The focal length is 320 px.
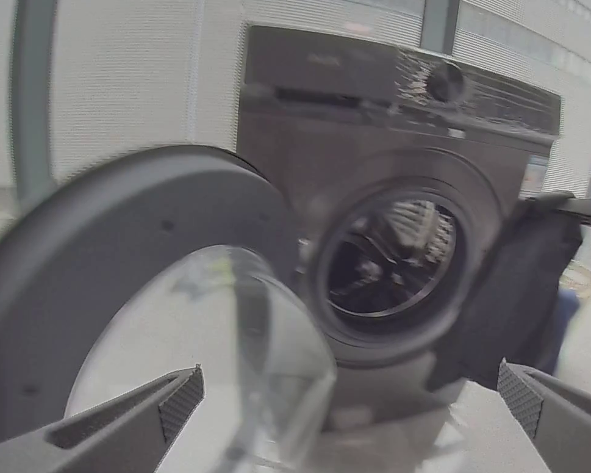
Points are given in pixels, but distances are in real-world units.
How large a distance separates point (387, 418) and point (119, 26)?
1452mm

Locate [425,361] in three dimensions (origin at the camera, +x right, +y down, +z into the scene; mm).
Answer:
(282, 284, 648)

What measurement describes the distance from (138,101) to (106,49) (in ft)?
0.726

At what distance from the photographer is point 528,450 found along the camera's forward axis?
1.977 feet

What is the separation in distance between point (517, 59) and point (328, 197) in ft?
4.586

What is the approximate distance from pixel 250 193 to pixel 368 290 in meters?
0.494

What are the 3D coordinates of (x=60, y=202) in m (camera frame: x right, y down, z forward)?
(-0.128, -0.016, 0.153)

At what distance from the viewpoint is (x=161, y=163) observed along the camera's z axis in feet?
0.662

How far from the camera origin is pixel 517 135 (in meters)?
0.448

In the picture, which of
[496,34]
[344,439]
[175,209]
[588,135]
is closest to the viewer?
[175,209]

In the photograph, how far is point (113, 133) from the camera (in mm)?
1021

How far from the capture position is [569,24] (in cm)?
105.5

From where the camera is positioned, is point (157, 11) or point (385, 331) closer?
point (385, 331)

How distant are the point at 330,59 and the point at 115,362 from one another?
1.308ft

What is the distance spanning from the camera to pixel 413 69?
392 millimetres

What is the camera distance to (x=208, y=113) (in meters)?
1.055

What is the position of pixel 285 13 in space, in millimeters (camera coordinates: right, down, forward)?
(-57, -775, 962)

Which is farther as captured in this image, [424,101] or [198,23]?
[198,23]

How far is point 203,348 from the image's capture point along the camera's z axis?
261 millimetres

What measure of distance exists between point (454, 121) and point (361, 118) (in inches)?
6.00

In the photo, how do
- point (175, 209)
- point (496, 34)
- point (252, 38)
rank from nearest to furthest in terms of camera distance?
1. point (175, 209)
2. point (252, 38)
3. point (496, 34)

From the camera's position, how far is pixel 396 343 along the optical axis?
2.005 ft

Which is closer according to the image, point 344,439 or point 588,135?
point 344,439
